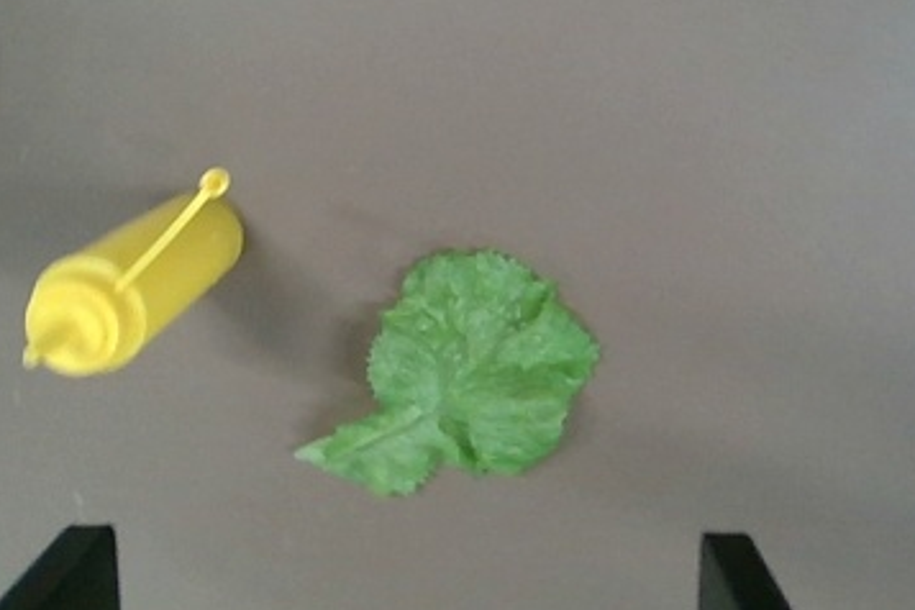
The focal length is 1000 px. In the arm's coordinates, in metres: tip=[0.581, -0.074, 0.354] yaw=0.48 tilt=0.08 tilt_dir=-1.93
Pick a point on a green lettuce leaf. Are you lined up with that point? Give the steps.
Green lettuce leaf: pixel (480, 357)
Spot straight below the gripper: (498, 192)
Gap right in the image ≈ -0.009 m
Gap up in the image ≈ -0.088 m
Image right, in the arm's axes = (cos(yaw), sin(yaw)) = (cos(0.48), sin(0.48)) = (0.887, 0.462)
Image up, in the arm's axes = (-sin(yaw), cos(yaw)) = (-0.462, 0.887)
Move = gap right * image right + gap up * image up = -0.009 * (0.887, 0.462) + (-0.088) * (-0.462, 0.887) = (0.033, -0.082) m
New position = tip + move = (0.581, -0.074) + (0.033, -0.082) = (0.614, -0.156) m
Length of the move = sqrt(0.033^2 + (-0.082)^2) = 0.088 m
Lined up (within 0.02 m)? 0.088 >= 0.02, so no
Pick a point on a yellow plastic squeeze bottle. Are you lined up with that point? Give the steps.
Yellow plastic squeeze bottle: pixel (98, 306)
Spot straight below the gripper: (498, 192)
Gap right in the image ≈ -0.148 m
Gap up in the image ≈ -0.020 m
Image right, in the arm's axes = (cos(yaw), sin(yaw)) = (cos(0.48), sin(0.48)) = (0.887, 0.462)
Image up, in the arm's axes = (-sin(yaw), cos(yaw)) = (-0.462, 0.887)
Move = gap right * image right + gap up * image up = -0.148 * (0.887, 0.462) + (-0.020) * (-0.462, 0.887) = (-0.122, -0.086) m
New position = tip + move = (0.581, -0.074) + (-0.122, -0.086) = (0.459, -0.160) m
Length of the move = sqrt((-0.122)^2 + (-0.086)^2) = 0.149 m
Lined up (within 0.02 m)? 0.149 >= 0.02, so no
